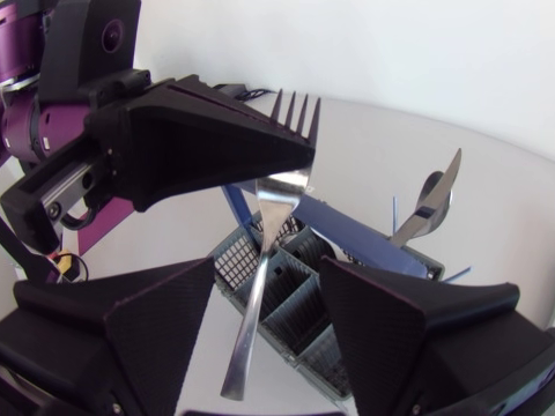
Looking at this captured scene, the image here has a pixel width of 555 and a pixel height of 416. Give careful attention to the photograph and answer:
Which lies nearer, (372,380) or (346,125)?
(372,380)

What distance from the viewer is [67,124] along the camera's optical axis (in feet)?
0.307

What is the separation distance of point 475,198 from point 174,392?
0.496 m

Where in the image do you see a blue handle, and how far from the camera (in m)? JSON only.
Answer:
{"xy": [345, 232], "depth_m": 0.148}

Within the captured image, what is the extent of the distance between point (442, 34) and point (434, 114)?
8.80 inches

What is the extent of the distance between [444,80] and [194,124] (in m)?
0.644

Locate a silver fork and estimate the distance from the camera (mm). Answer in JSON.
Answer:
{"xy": [279, 191], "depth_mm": 121}

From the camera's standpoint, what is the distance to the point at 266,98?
3.216 ft

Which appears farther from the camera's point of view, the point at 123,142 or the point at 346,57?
the point at 346,57

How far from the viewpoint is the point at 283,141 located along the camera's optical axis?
0.346 feet

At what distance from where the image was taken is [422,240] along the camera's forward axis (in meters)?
0.357

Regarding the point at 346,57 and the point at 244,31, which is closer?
the point at 346,57

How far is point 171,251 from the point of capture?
1.648 feet

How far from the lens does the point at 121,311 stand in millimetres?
48

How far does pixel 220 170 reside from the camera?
0.110 meters

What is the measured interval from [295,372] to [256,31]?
103.4 centimetres

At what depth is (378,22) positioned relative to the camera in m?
0.505

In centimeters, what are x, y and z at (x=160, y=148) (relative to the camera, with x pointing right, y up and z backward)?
(-5.0, 2.5, -10.2)

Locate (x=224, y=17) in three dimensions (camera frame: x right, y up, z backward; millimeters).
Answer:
(-219, 803, -885)
